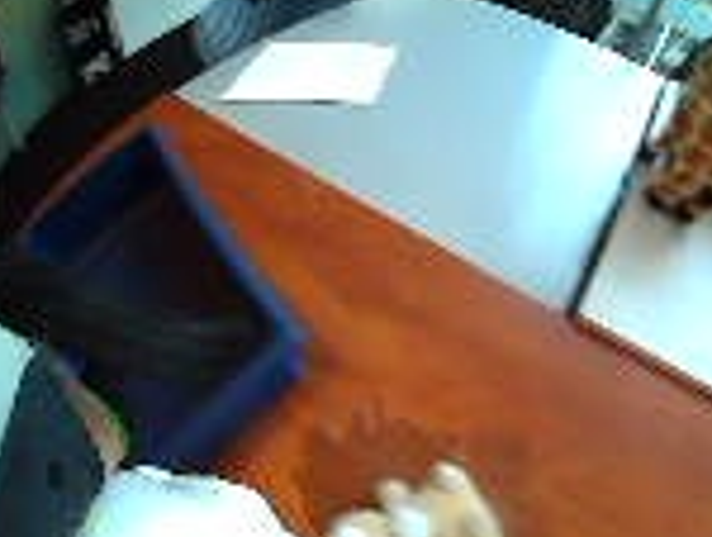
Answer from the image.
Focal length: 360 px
distance from camera to the spot at pixel column 567, row 54? A rough figure will do. Approx. 64 cm
In this picture, how far from the camera is the spot at pixel column 567, row 401? A rough figure will do. Approx. 29 cm
From this vantage point, how far off is the spot at pixel column 287, row 244? A rough figure will do. Approx. 44 cm
Quick one: the spot at pixel column 529, row 330 nearer the lens than the spot at pixel column 519, row 463? Nope
Checking: how far is the spot at pixel column 529, row 430 from my camera right now? A rough figure will do. Approx. 29 cm
So how far away from us is the spot at pixel column 666, row 382 in this picture? A rough figure will do. Approx. 27 cm
Tell me how far it is between the spot at pixel column 567, row 401 and the spot at pixel column 529, row 330. A rough figure will do. Approx. 9 cm
How much is the distance from the spot at pixel column 567, row 54 to the spot at pixel column 519, row 463? A rough figure will do. Approx. 82 cm
